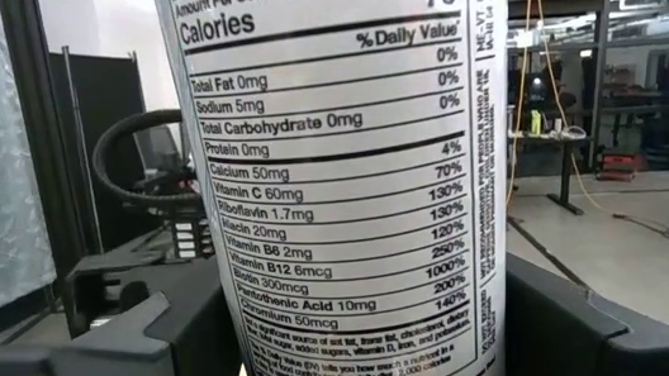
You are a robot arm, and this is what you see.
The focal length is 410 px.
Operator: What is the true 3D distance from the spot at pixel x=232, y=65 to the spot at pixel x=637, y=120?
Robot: About 6031 mm.
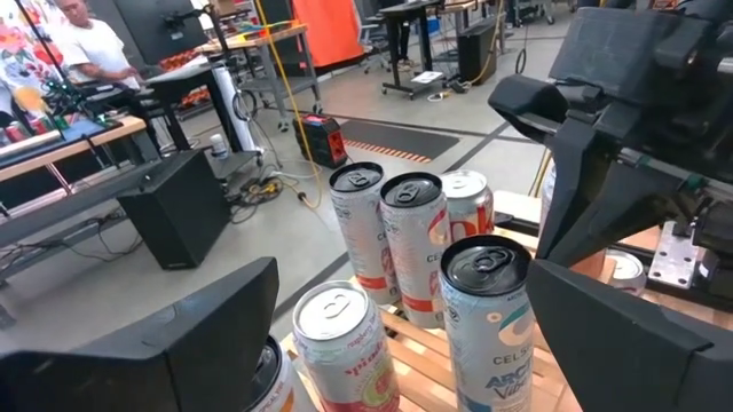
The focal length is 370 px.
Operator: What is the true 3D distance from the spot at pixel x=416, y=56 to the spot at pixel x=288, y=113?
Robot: About 1962 mm.
